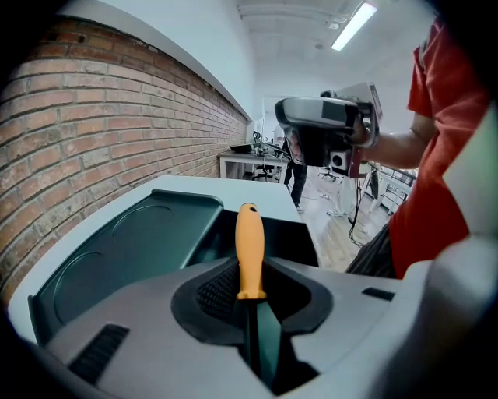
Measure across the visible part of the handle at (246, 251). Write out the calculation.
True size ≈ 2.5 cm
Edges: (236, 252), (263, 251)
Size in pixels = √((263 - 236)² + (252 - 251)²) = 27 px
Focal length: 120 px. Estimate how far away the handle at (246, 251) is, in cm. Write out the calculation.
Distance from the camera = focal length × true size / size in pixels = 120 × 2.5 / 27 = 11.1 cm
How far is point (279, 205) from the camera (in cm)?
32.8
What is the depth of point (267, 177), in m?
2.708
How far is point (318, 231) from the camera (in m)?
1.302
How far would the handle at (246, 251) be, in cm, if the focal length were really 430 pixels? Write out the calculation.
Distance from the camera = focal length × true size / size in pixels = 430 × 2.5 / 27 = 39.8 cm
